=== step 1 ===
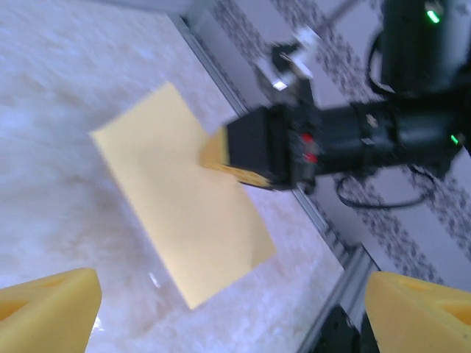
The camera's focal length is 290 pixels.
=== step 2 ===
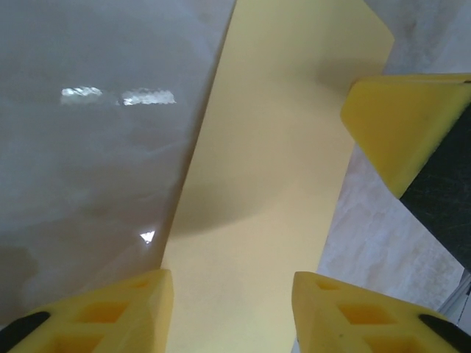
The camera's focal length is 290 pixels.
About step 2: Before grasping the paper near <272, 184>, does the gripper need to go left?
no
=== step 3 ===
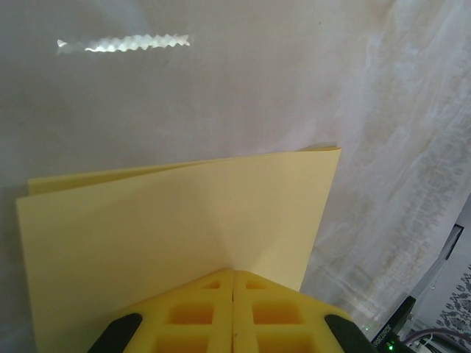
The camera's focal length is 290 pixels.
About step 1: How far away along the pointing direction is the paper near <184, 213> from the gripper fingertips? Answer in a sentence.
The approach depth from the fingertips to the paper near <184, 213> is about 14.5 centimetres.
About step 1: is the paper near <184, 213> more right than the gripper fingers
no
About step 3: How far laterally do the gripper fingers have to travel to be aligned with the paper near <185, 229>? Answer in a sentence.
Laterally, the paper near <185, 229> lies away from the gripper tips by 1.2 centimetres left.
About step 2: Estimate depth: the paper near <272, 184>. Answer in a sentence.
The paper near <272, 184> is at a depth of 12.4 centimetres.
